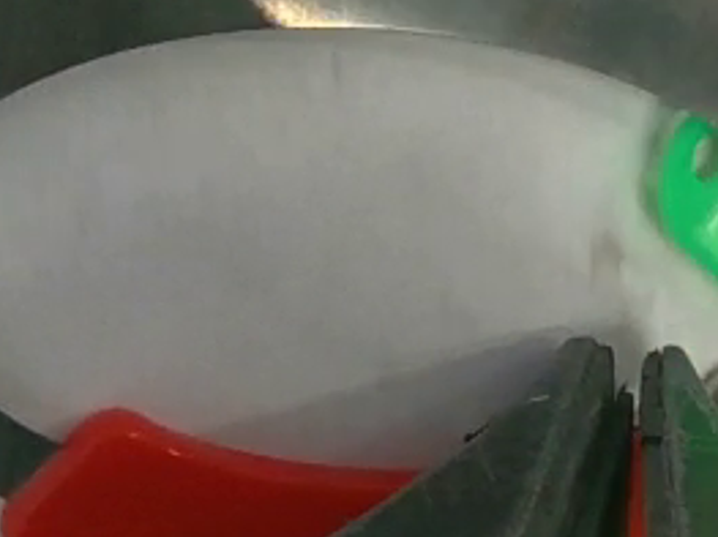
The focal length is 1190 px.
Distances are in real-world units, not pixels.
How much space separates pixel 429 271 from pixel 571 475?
0.137 ft

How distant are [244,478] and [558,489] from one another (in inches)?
1.76

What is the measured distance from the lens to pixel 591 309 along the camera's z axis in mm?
147

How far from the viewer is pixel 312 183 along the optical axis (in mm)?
130

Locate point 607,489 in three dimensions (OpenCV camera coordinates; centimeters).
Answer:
(2.4, 2.2, 11.5)

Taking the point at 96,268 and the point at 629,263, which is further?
the point at 629,263

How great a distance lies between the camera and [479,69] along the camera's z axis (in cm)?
13.1

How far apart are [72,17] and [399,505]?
0.175 ft

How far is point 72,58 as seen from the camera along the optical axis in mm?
115

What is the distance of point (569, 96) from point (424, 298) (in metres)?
0.03

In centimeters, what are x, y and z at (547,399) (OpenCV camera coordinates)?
(1.9, 1.3, 11.7)

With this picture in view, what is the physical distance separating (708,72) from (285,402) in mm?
62

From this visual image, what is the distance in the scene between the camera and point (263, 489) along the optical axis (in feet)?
0.43

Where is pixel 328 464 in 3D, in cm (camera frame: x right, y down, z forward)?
(-0.3, 2.2, 14.1)

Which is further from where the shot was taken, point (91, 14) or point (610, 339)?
point (610, 339)

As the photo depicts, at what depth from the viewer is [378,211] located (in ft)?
0.44

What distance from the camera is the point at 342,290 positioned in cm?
13.5

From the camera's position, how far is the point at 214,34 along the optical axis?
0.12 metres

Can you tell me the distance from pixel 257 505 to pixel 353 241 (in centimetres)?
3.0

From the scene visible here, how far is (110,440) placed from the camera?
12.6 cm
